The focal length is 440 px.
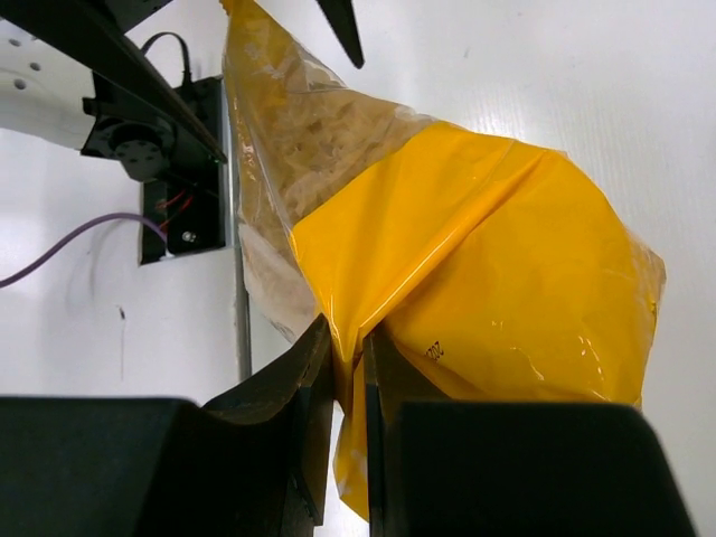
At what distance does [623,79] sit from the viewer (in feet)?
1.217

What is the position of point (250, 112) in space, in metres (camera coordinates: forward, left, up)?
(0.183, 0.049, 0.064)

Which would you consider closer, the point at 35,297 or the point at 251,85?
the point at 251,85

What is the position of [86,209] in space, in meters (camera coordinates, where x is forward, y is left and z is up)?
(0.534, 0.345, 0.068)

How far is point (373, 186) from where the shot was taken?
0.469 ft

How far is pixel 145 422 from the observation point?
3.2cm

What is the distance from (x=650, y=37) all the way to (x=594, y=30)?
4.5 cm

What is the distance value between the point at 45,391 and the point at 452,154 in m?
0.580

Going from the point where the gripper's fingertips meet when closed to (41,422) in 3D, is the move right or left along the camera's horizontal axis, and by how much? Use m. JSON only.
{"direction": "left", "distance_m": 0.019}

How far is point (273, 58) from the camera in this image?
0.618 feet

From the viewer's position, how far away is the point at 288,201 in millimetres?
157

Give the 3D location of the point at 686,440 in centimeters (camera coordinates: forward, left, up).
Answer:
(32.2, -23.6, -13.0)

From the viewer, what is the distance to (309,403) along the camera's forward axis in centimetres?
7.3

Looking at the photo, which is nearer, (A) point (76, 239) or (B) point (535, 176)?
(B) point (535, 176)

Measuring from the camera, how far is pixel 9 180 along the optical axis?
58.7 centimetres

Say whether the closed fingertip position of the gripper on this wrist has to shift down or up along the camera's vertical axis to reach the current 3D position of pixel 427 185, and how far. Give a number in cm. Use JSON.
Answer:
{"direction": "up", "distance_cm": 4.5}

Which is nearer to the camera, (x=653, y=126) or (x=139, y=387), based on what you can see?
(x=653, y=126)

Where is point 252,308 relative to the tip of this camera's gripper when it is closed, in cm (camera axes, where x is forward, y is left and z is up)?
(30.0, 11.2, -2.5)

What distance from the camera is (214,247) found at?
464mm

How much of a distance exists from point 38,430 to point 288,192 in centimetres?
13.3

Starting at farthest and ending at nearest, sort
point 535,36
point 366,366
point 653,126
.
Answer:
point 535,36
point 653,126
point 366,366

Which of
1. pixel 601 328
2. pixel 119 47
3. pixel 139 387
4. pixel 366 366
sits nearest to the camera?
pixel 366 366

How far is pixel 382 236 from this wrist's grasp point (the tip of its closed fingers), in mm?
33

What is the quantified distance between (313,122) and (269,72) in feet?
0.121

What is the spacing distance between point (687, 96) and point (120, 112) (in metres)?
0.461

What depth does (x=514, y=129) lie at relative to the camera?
0.393 metres

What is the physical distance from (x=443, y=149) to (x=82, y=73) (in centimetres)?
32.4
